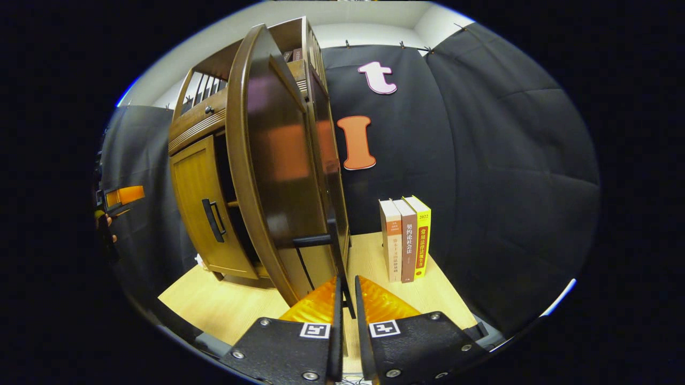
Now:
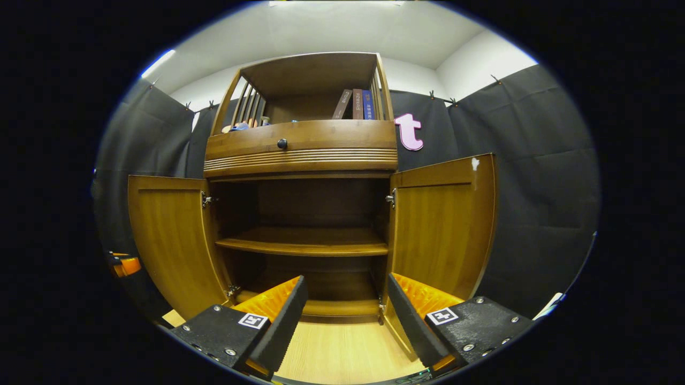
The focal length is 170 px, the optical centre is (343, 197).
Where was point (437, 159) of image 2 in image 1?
[415, 99]
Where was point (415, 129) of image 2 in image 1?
[385, 74]
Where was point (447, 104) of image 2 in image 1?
[422, 51]
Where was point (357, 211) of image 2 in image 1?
hidden
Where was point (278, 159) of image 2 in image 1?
[209, 122]
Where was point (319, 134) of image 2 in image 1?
hidden
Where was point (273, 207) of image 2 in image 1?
hidden
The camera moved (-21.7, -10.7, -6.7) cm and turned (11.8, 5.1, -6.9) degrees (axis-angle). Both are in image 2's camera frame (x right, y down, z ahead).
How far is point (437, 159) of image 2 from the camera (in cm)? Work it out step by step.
In image 1: (415, 99)
Lens distortion: too large to triangulate
Depth ≈ 96.6 cm
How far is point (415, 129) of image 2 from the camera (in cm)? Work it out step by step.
In image 1: (385, 74)
Lens distortion: too large to triangulate
Depth ≈ 97.1 cm
